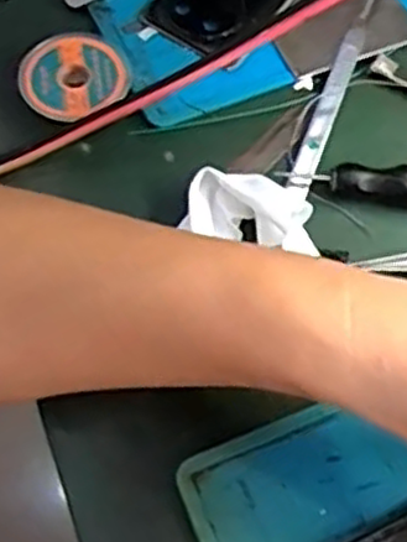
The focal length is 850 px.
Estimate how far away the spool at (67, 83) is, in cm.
35.7
